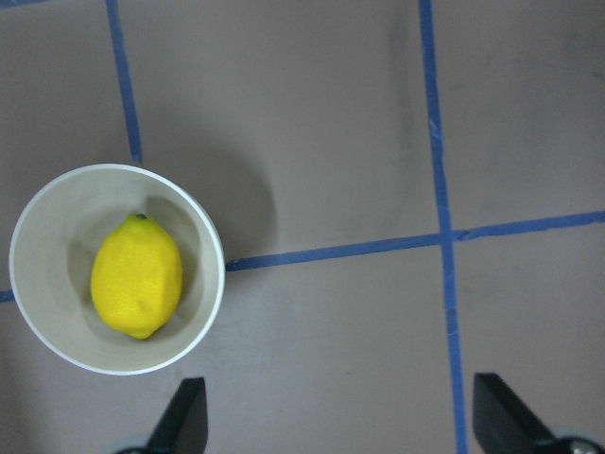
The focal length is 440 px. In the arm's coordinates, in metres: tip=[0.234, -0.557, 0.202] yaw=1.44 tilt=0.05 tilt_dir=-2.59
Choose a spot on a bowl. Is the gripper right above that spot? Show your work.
Bowl: pixel (63, 224)
Spot straight below the gripper: (326, 276)
Offset right in the image: about -0.199 m
Offset up in the image: about 0.050 m
Image right, in the arm's axes = (cos(yaw), sin(yaw)) = (cos(1.44), sin(1.44)) = (0.130, 0.991)
Image up, in the arm's axes = (-sin(yaw), cos(yaw)) = (-0.991, 0.130)
Move = offset right * image right + offset up * image up = -0.199 * (0.130, 0.991) + 0.050 * (-0.991, 0.130) = (-0.075, -0.191) m
New position = tip + move = (0.234, -0.557) + (-0.075, -0.191) = (0.159, -0.748) m
Distance to move = sqrt((-0.075)^2 + (-0.191)^2) = 0.205 m
Lined up (within 0.02 m)? 0.205 >= 0.02, so no
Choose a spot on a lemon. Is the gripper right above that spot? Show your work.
Lemon: pixel (137, 269)
Spot straight below the gripper: (326, 276)
Offset right in the image: about -0.138 m
Offset up in the image: about 0.018 m
Image right, in the arm's axes = (cos(yaw), sin(yaw)) = (cos(1.44), sin(1.44)) = (0.130, 0.991)
Image up, in the arm's axes = (-sin(yaw), cos(yaw)) = (-0.991, 0.130)
Move = offset right * image right + offset up * image up = -0.138 * (0.130, 0.991) + 0.018 * (-0.991, 0.130) = (-0.036, -0.134) m
New position = tip + move = (0.234, -0.557) + (-0.036, -0.134) = (0.198, -0.691) m
Distance to move = sqrt((-0.036)^2 + (-0.134)^2) = 0.139 m
Lined up (within 0.02 m)? 0.139 >= 0.02, so no
